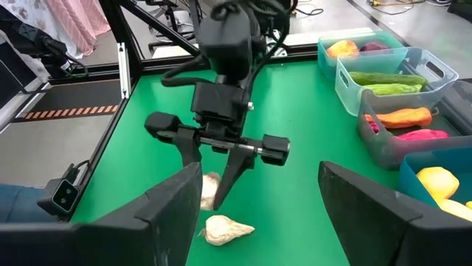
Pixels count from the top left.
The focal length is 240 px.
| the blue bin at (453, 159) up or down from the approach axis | down |
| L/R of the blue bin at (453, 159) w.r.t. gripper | right |
